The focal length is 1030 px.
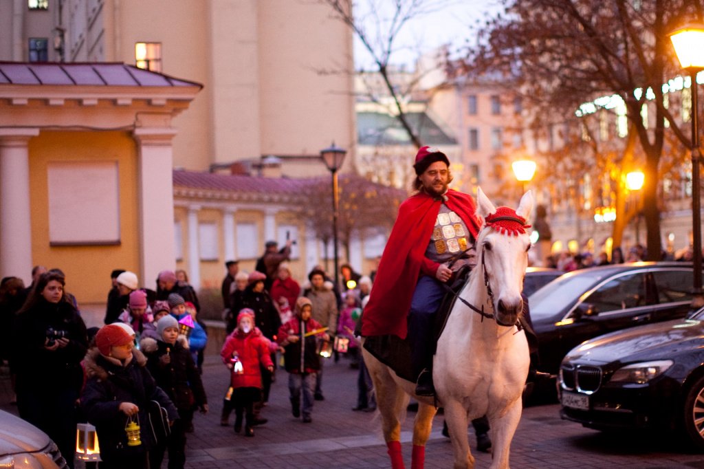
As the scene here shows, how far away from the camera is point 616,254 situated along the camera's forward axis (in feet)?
76.5

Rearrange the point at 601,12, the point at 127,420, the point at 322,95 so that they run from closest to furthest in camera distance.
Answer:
the point at 127,420 < the point at 601,12 < the point at 322,95

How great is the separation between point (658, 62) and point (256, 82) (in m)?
36.8

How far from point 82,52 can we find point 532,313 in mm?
13783

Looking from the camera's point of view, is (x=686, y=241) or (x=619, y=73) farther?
(x=686, y=241)

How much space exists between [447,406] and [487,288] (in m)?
0.97

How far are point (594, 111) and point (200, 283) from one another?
2129 centimetres

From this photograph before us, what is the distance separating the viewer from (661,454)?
10.2 m

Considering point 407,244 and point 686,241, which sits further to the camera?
point 686,241

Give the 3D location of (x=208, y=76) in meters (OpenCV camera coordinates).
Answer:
(-7.12, -7.84, 51.16)

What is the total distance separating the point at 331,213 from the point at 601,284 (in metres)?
31.3

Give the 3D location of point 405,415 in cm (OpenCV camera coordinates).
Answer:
(47, 160, 909)

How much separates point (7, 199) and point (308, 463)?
10350mm

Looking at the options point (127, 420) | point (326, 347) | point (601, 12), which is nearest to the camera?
point (127, 420)

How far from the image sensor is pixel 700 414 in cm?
1014

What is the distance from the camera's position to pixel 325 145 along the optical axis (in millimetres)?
57094

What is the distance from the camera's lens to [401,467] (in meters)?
8.66

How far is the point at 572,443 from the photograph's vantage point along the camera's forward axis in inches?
439

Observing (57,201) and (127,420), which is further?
(57,201)

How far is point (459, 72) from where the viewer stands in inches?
1136

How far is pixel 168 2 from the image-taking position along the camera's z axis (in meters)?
29.7

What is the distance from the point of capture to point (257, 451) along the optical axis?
11594 mm

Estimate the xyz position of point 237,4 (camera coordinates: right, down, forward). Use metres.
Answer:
(-5.70, -11.46, 51.31)
